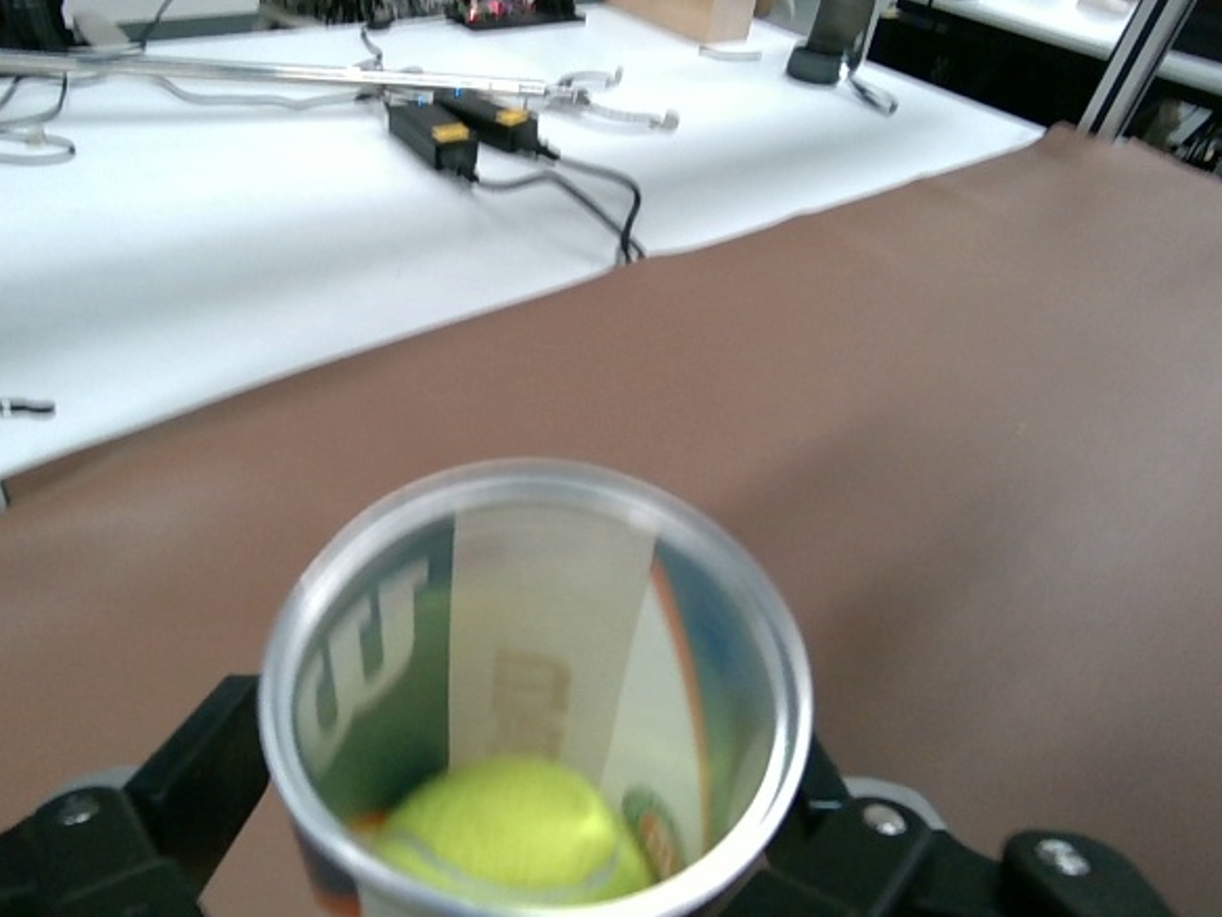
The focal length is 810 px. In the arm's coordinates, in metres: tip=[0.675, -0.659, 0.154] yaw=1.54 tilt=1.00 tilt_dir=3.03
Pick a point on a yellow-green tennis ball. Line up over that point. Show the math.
Yellow-green tennis ball: pixel (511, 838)
Where the gripper would land: (508, 730)
Offset right in the picture ≈ 0.001 m
Offset up in the picture ≈ -0.023 m
Picture right, in the arm's axes = (cos(yaw), sin(yaw)) = (cos(1.54), sin(1.54)) = (0.031, 1.000)
Picture up, in the arm's axes = (-sin(yaw), cos(yaw)) = (-1.000, 0.031)
Move = offset right × picture right + offset up × picture up = 0.001 × (0.031, 1.000) + (-0.023) × (-1.000, 0.031) = (0.023, 0.000) m
Goal = tip + move = (0.675, -0.659) + (0.023, 0.000) = (0.698, -0.659) m
Distance to move = √(0.023² + 0.000²) = 0.023 m
Lined up before moving (within 0.02 m)? 0.023 ≥ 0.02, so no
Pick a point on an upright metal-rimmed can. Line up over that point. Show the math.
Upright metal-rimmed can: pixel (534, 604)
Where the gripper would land: (508, 730)
Offset right in the picture ≈ 0.003 m
Offset up in the picture ≈ 0.007 m
Picture right, in the arm's axes = (cos(yaw), sin(yaw)) = (cos(1.54), sin(1.54)) = (0.031, 1.000)
Picture up, in the arm's axes = (-sin(yaw), cos(yaw)) = (-1.000, 0.031)
Move = offset right × picture right + offset up × picture up = 0.003 × (0.031, 1.000) + 0.007 × (-1.000, 0.031) = (-0.007, 0.003) m
Goal = tip + move = (0.675, -0.659) + (-0.007, 0.003) = (0.668, -0.656) m
Distance to move = √((-0.007)² + 0.003²) = 0.008 m
Lined up before moving (within 0.02 m)? 0.008 < 0.02, so yes
